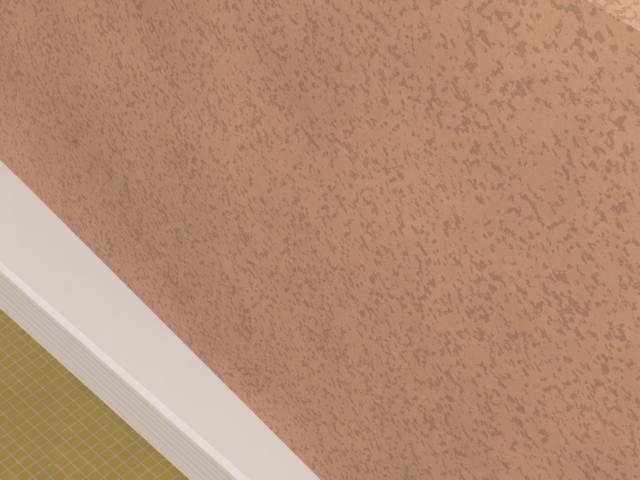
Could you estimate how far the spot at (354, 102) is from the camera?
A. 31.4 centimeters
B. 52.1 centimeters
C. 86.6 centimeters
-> A.
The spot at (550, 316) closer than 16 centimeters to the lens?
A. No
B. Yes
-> A.
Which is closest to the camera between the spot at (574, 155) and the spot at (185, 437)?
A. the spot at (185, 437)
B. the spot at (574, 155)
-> B.
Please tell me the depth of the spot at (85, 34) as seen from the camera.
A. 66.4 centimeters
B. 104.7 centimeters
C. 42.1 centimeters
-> C.
